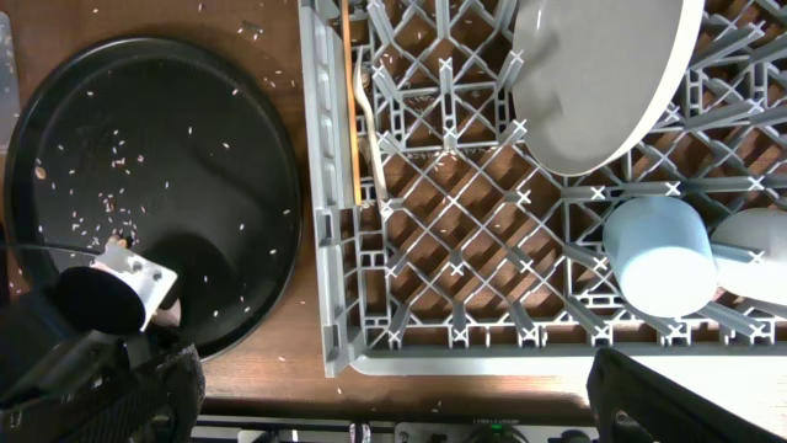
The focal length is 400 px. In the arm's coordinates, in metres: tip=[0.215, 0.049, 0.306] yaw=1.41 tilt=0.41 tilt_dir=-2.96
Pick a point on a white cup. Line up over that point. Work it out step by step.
White cup: pixel (657, 245)
Where the gripper would land: (436, 241)
Offset right in the picture ≈ 0.161 m
Offset up in the picture ≈ 0.009 m
Picture right, in the arm's axes = (cos(yaw), sin(yaw)) = (cos(1.41), sin(1.41)) = (0.160, 0.987)
Picture up, in the arm's axes = (-sin(yaw), cos(yaw)) = (-0.987, 0.160)
Move = offset right * picture right + offset up * picture up = 0.161 * (0.160, 0.987) + 0.009 * (-0.987, 0.160) = (0.017, 0.160) m
New position = tip + move = (0.215, 0.049) + (0.017, 0.160) = (0.232, 0.209) m
Length of the move = sqrt(0.017^2 + 0.160^2) = 0.161 m
Lined up before the move (within 0.02 m)? 0.161 >= 0.02, so no
